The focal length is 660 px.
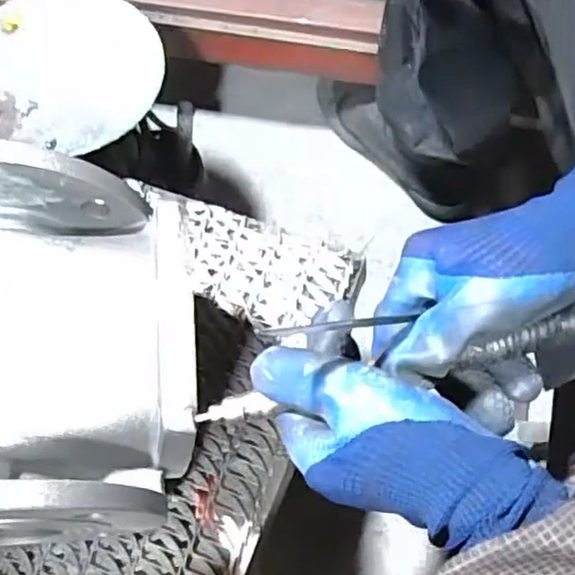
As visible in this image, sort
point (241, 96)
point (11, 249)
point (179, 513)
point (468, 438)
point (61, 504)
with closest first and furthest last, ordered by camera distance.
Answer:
point (468, 438) → point (61, 504) → point (11, 249) → point (179, 513) → point (241, 96)

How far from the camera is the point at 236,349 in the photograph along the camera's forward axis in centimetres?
50.1

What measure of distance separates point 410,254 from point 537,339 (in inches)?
3.00

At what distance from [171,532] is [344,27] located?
54.8cm

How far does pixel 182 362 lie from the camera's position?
13.80 inches

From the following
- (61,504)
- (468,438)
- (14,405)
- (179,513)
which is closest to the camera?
(468,438)

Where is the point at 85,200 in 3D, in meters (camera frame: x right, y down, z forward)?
(-0.117, -0.049, 0.398)

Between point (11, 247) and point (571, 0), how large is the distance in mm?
333

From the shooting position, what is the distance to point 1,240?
375 mm

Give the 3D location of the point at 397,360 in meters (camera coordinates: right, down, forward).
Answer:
(0.052, 0.035, 0.305)

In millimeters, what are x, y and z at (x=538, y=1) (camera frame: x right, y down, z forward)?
(144, -161, 392)

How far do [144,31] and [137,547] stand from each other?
16.17 inches

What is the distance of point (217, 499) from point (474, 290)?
0.258 m

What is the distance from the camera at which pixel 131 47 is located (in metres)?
0.573

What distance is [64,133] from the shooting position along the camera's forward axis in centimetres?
53.8

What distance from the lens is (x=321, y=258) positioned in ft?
1.704

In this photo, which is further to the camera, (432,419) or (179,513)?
(179,513)

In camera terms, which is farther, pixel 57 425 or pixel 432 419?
pixel 57 425

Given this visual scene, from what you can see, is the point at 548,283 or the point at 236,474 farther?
the point at 236,474

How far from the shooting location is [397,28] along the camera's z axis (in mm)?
601

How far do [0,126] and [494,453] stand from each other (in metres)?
0.459

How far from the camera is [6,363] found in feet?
1.140

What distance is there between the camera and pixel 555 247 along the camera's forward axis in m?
0.290
